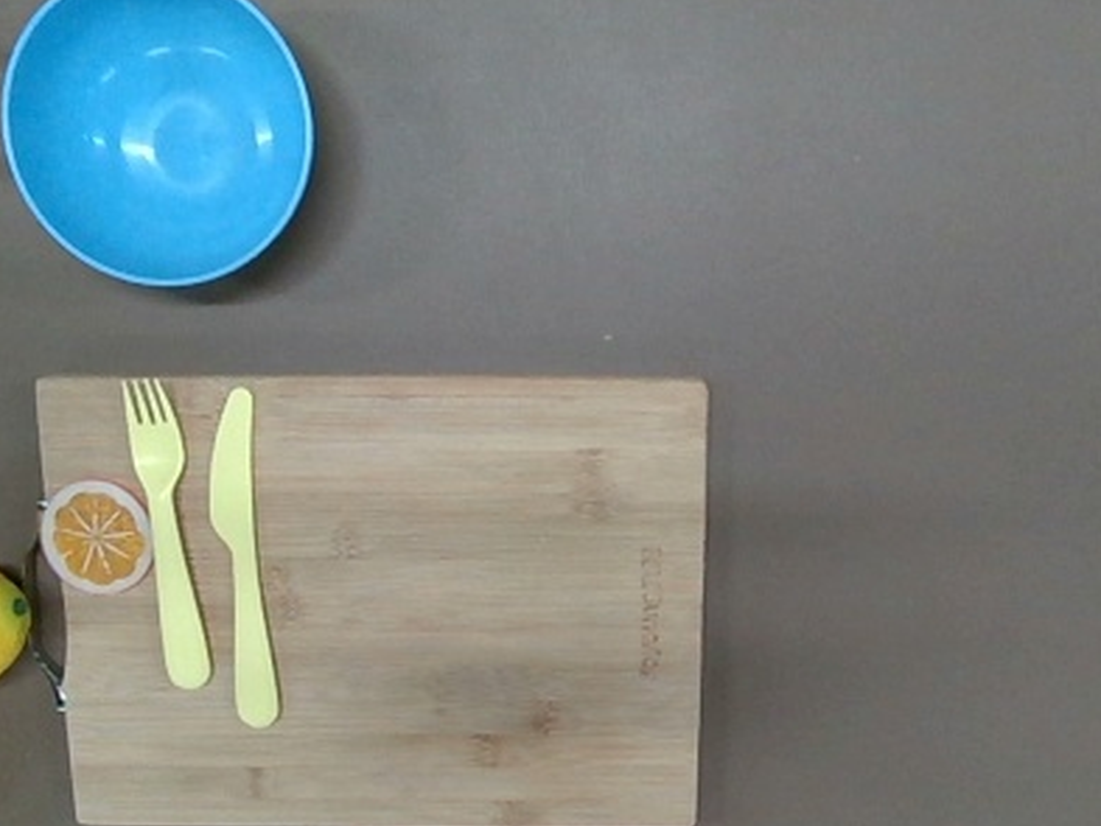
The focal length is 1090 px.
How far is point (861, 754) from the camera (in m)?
0.576
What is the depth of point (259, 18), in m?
0.463
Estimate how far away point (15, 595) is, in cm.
53.7
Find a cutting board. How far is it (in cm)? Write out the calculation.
Position in the image: (438, 609)
Edges: (63, 602), (701, 602)
Size in pixels = 701 − 63 = 638 px
Real size ≈ 32.4 cm
Distance = focal length × real size ÷ size in pixels = 1090 × 32.4 ÷ 638 = 55.4 cm
